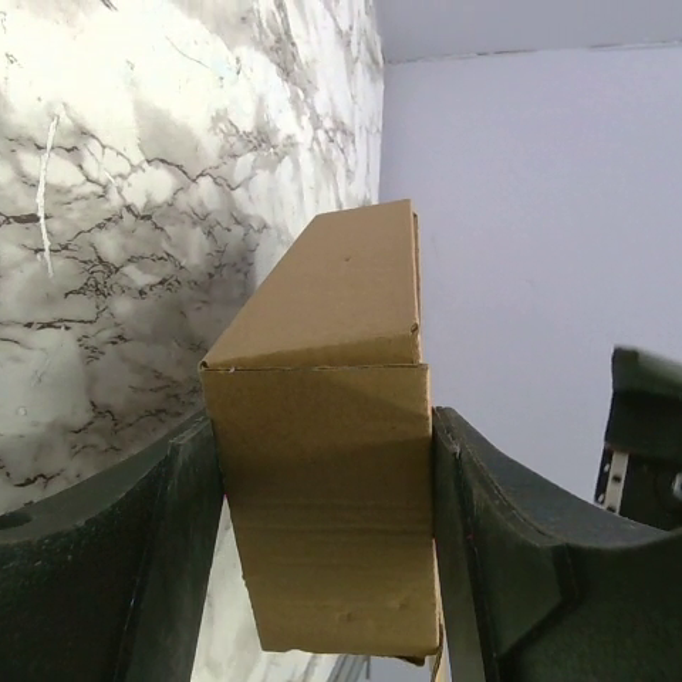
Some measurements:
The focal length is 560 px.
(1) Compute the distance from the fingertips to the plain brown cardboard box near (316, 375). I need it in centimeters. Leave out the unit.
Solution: 2.7
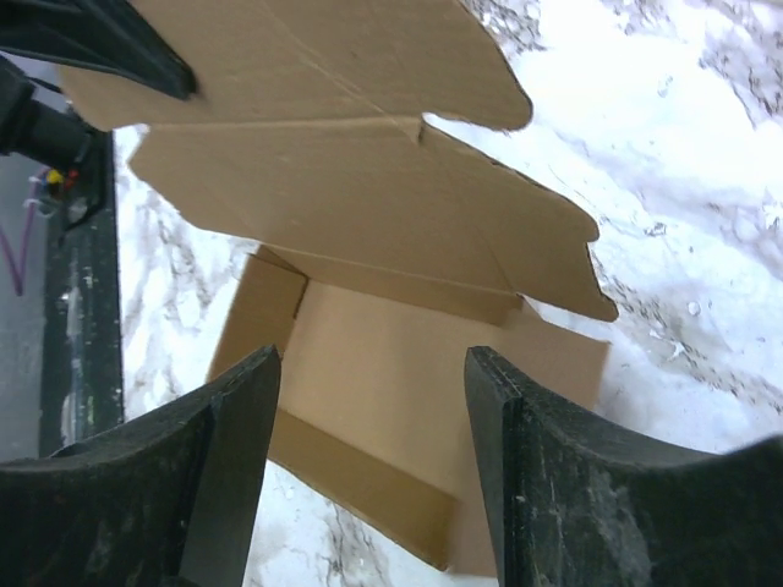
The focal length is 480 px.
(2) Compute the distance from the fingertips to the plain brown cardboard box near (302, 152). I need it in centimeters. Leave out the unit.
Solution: 7.7
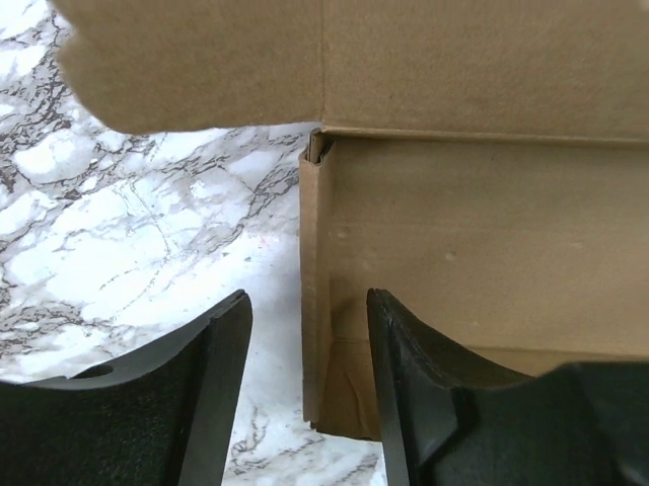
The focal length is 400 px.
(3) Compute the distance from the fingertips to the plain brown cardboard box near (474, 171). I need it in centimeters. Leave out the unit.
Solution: 8.0
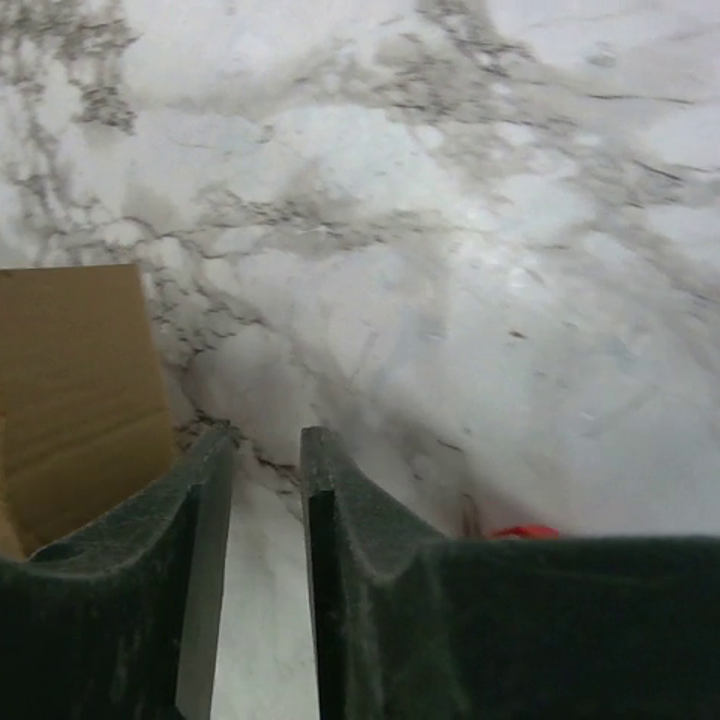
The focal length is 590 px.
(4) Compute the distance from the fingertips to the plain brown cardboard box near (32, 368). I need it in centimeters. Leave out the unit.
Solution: 7.7
